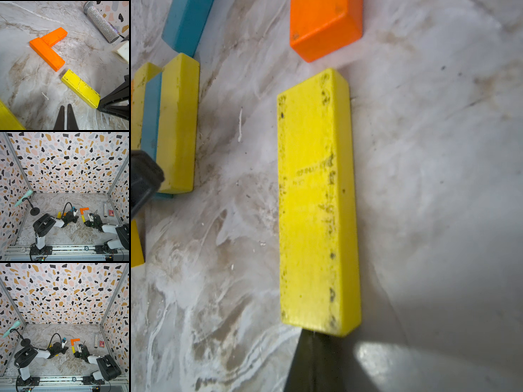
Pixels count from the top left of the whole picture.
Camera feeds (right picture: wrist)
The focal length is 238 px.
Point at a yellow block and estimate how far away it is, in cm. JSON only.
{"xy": [318, 198], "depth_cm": 8.6}
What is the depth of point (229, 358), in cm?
13.1
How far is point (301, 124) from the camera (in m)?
0.094
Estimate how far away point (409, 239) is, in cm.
8.1
